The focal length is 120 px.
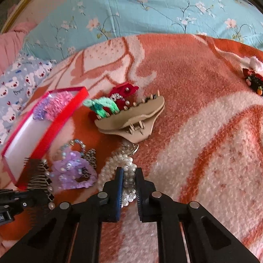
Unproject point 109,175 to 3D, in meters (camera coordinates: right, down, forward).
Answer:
(-0.026, 0.052, 0.139)

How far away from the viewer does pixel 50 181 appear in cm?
14.6

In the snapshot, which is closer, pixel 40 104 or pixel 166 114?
pixel 166 114

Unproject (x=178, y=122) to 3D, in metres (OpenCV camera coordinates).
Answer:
(0.067, -0.013, 0.170)

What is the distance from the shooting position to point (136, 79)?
0.306 meters

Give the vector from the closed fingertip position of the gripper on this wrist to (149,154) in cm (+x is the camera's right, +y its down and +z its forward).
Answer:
(2.4, -1.6, 2.2)

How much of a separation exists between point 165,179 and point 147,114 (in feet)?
0.285

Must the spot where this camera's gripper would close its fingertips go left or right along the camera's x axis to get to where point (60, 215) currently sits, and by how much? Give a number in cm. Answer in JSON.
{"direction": "left", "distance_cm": 3.7}

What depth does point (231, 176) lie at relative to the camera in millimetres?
92

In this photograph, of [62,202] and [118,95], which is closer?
[62,202]

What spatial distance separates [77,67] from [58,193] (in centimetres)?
47.2

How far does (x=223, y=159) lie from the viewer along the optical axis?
0.362 ft

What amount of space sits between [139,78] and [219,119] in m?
0.224

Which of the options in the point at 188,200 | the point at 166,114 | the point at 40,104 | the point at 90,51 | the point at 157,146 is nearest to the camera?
the point at 188,200

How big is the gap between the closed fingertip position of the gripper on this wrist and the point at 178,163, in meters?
0.055

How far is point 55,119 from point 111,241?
238 mm

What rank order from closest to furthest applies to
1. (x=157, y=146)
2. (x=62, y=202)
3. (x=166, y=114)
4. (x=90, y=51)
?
(x=62, y=202), (x=157, y=146), (x=166, y=114), (x=90, y=51)

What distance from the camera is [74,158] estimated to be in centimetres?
15.9

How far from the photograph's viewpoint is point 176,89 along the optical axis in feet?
0.732

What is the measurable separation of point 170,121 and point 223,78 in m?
0.172

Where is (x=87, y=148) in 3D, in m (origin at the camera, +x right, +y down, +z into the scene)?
(-0.077, 0.029, 0.210)

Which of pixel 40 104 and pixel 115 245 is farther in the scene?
pixel 40 104

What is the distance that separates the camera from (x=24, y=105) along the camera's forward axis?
17.05 inches

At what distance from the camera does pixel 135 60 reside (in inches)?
14.00

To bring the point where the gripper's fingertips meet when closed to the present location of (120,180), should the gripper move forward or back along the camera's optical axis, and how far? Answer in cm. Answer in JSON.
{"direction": "back", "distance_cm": 3.5}

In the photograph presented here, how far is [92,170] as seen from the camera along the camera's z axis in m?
0.167

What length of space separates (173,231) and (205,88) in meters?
0.234
